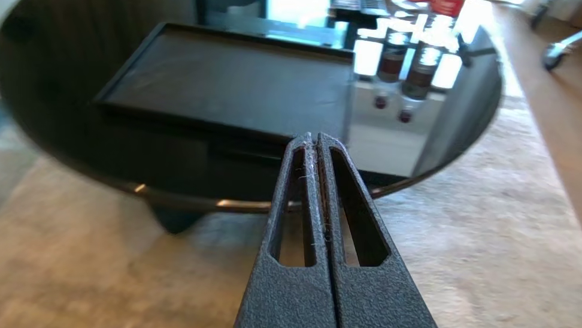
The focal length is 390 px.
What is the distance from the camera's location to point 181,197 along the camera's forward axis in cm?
46.3

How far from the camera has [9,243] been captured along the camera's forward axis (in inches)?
34.11

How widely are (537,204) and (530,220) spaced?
80 millimetres

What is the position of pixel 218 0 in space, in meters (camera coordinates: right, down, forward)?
(-0.156, -0.347, 0.827)

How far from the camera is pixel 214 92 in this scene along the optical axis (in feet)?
1.961

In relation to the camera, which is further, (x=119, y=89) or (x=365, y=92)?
(x=365, y=92)

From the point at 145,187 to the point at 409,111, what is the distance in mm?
408

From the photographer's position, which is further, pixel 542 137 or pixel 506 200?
pixel 542 137

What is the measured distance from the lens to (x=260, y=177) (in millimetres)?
496

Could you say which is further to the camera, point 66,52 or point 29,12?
point 29,12

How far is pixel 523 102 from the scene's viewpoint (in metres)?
1.429

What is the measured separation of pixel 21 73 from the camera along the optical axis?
0.594 m

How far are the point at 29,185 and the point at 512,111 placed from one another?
1.528 meters

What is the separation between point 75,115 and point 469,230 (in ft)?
3.054

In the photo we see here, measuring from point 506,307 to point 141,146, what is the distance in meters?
0.843

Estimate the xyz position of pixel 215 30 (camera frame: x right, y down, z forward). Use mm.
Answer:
(-139, -242, 709)

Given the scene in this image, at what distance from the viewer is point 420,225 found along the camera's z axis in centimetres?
100.9

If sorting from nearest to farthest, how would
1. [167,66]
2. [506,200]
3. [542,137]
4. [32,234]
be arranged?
[167,66] < [32,234] < [506,200] < [542,137]

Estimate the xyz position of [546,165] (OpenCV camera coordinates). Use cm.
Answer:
(78.6, 0.6, 121.2)

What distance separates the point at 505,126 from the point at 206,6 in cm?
105.2

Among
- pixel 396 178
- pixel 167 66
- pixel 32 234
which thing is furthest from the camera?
pixel 32 234

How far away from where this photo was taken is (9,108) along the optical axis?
534mm

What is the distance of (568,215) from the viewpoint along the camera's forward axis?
1.084 m
